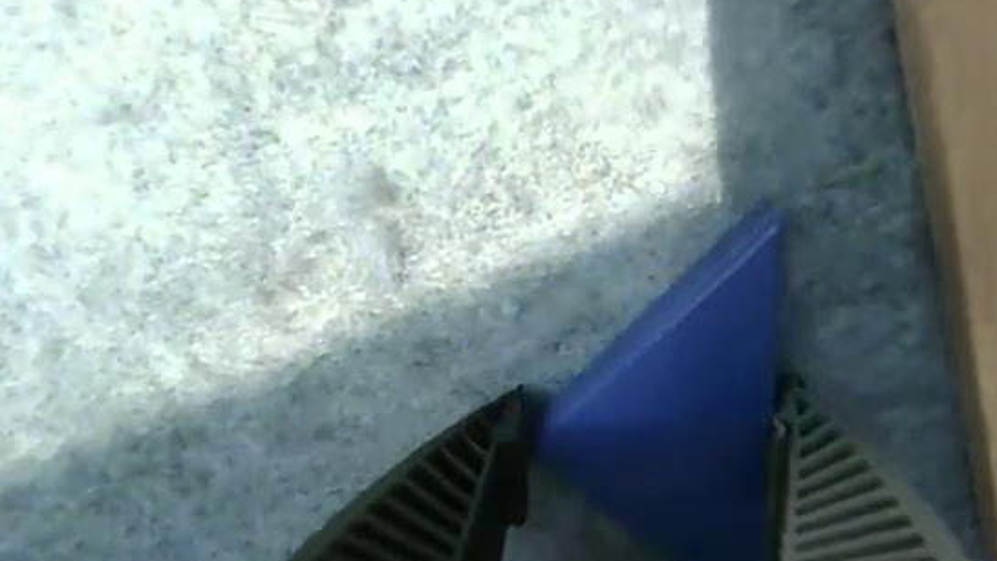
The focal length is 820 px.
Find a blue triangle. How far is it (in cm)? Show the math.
Position in the image: (688, 426)
Edge pixels: (551, 398), (774, 412)
Size in the image = √((774 - 551)² + (412 - 398)²) = 223 px
Actual size ≈ 3.1 cm
Distance from the camera = focal length × actual size / size in the image = 820 × 3.1 / 223 = 11.4 cm
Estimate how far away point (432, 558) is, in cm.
9.4
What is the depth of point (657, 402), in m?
0.11
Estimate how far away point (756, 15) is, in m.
0.10
